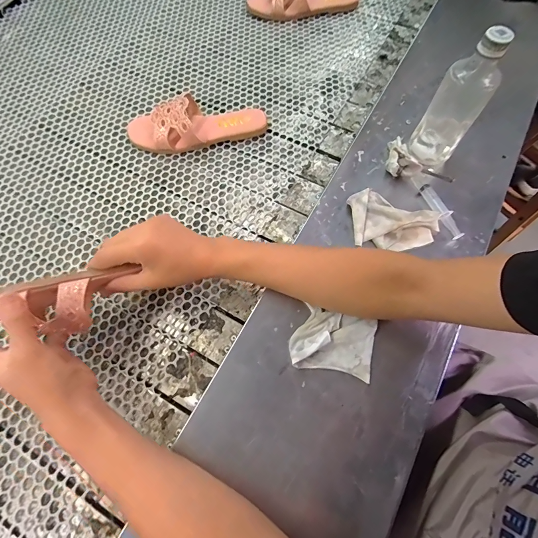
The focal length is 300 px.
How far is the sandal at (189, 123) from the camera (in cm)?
52.5
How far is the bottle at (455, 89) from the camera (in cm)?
40.6
